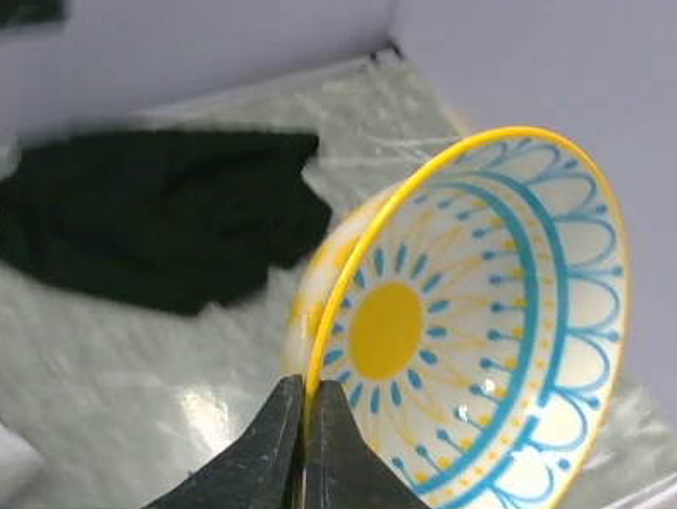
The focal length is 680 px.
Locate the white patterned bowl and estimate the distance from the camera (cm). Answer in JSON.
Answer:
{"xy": [468, 341], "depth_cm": 20.1}

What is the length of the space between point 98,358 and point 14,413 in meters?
0.072

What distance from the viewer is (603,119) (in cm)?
52.7

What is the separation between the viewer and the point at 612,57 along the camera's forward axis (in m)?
0.503

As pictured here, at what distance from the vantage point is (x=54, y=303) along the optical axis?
21.44 inches

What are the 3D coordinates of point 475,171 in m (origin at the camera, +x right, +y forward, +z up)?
(0.034, 0.172, 0.021)

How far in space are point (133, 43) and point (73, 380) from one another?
0.309 meters

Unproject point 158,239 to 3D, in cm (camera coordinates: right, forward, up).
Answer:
(-14.4, 54.4, 1.1)

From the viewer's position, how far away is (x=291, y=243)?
1.870ft

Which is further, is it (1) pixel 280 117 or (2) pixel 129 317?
(1) pixel 280 117

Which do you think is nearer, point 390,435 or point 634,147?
point 390,435

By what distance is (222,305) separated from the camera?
55.6cm

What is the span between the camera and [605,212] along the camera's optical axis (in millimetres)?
187

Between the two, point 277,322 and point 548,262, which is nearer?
point 548,262

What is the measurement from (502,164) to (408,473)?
0.088 metres

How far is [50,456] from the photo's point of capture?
0.477 metres

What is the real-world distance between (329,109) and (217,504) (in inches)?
24.99

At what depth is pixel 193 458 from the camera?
0.485 meters
